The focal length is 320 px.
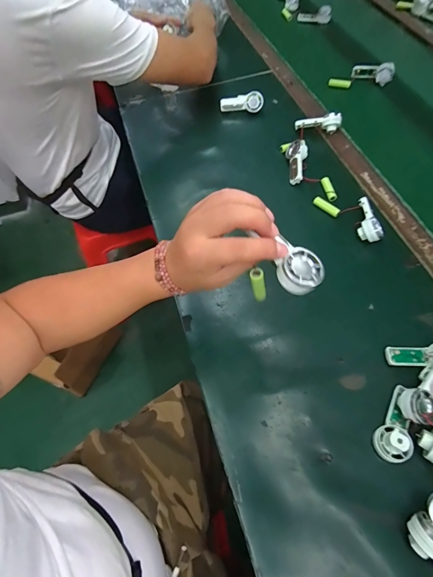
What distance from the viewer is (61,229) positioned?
159.3 centimetres

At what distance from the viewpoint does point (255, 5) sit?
41.79 inches

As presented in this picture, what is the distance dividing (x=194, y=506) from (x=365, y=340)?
1.167 feet

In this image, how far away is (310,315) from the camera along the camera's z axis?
0.49 meters

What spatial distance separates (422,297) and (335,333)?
15.4 cm

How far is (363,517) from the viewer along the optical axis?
1.177 feet

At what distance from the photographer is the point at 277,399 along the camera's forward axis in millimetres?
427

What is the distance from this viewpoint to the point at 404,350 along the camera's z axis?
0.44 m

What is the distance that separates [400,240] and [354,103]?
1.406 feet

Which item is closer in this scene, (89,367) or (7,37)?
(7,37)

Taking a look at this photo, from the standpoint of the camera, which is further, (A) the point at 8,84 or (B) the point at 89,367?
(B) the point at 89,367

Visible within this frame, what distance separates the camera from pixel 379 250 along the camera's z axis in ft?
1.76

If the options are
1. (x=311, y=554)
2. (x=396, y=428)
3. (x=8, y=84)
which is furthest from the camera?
(x=8, y=84)

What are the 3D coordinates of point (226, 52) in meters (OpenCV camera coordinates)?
(0.027, -0.631, 0.861)

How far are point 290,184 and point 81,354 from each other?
2.737ft

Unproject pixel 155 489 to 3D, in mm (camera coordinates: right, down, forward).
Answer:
(-85, 280, 448)

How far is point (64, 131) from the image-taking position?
26.33 inches

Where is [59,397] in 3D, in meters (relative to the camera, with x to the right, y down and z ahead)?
(-0.559, 0.388, 1.148)

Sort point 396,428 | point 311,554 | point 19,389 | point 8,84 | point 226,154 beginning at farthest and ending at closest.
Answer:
point 19,389, point 226,154, point 8,84, point 396,428, point 311,554

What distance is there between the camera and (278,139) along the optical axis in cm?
68.7

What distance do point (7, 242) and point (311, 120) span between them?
1.47 metres

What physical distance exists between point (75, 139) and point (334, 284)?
0.62 metres

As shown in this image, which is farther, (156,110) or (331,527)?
(156,110)
